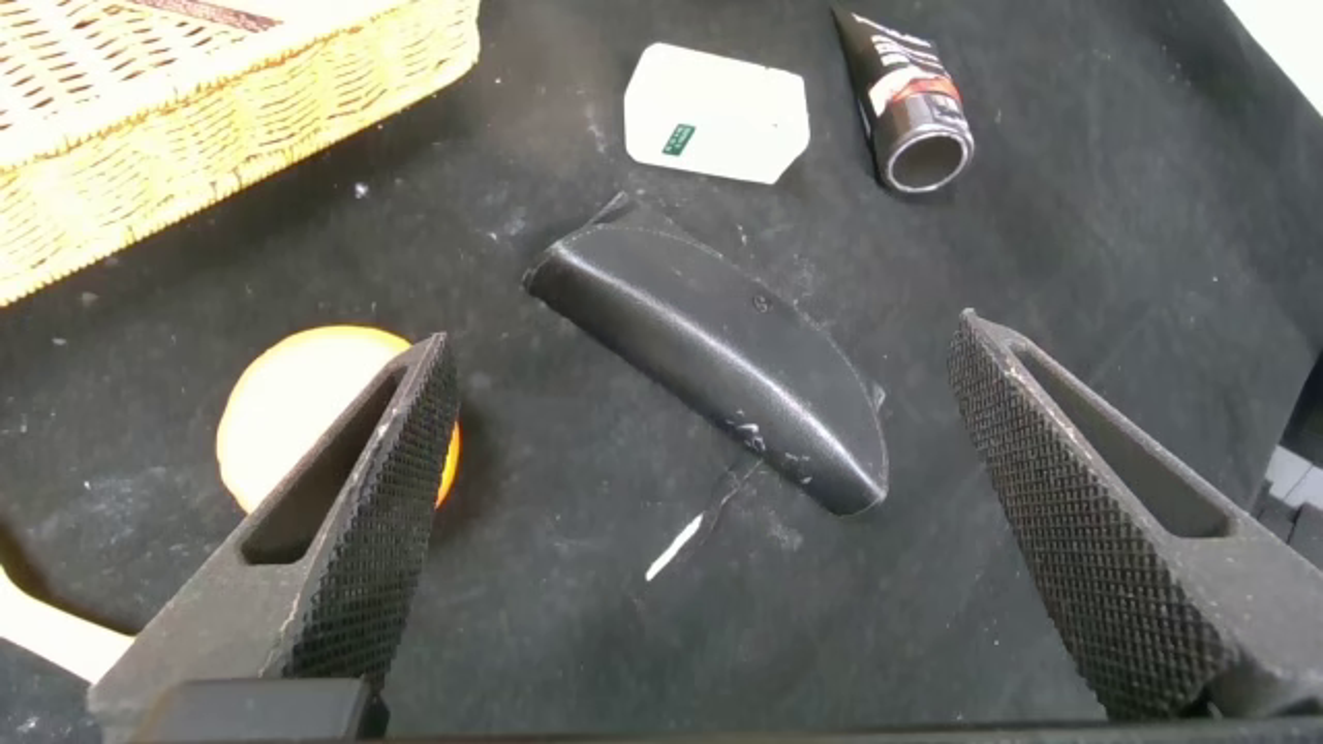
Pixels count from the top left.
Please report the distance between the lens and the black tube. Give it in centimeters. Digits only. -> 35.6
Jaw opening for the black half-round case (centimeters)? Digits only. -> 6.2
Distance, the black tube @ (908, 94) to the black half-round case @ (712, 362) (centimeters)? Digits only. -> 20.3
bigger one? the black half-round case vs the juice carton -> black half-round case
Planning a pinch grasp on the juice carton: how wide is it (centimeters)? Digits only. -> 5.4
